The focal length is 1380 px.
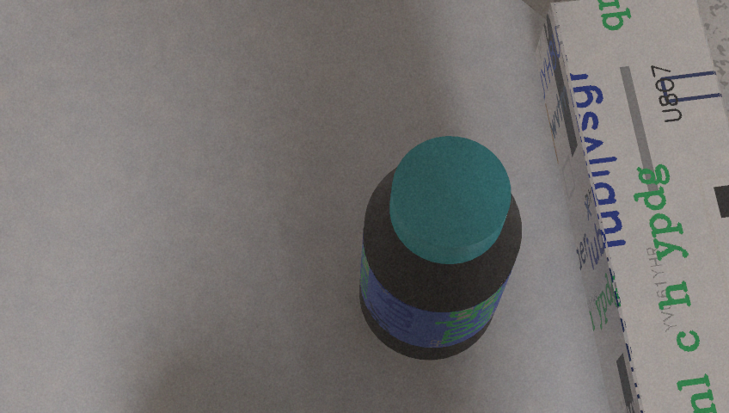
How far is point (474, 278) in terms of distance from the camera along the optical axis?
1.180 ft

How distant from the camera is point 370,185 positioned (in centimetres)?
44.0

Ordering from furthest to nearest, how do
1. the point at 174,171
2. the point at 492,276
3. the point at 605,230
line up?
the point at 174,171 > the point at 605,230 > the point at 492,276

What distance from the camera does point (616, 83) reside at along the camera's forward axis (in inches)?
16.32

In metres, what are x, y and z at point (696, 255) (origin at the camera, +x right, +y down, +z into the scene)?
(0.095, 0.014, 0.396)

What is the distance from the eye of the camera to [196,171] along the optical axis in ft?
1.445

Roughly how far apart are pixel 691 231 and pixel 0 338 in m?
0.208

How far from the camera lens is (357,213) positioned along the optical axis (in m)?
0.437

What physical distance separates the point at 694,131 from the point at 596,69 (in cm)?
3.4

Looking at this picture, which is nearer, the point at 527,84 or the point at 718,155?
the point at 718,155

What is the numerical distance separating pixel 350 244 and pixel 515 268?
5.2cm

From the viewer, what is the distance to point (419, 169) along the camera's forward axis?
1.144 feet

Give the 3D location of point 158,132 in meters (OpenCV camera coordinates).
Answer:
(-0.066, -0.024, 0.445)

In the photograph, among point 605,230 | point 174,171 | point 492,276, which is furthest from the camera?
point 174,171

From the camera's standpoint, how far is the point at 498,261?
1.187ft

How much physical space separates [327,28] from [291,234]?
2.88 inches

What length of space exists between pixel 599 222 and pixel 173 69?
0.490 feet

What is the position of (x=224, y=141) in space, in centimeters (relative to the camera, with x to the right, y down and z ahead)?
(-4.5, -2.1, 44.4)

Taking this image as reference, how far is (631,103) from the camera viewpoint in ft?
1.353

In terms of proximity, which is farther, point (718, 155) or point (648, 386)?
point (718, 155)

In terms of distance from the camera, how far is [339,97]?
0.451 metres

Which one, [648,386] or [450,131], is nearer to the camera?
[648,386]

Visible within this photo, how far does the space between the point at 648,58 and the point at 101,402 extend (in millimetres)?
194
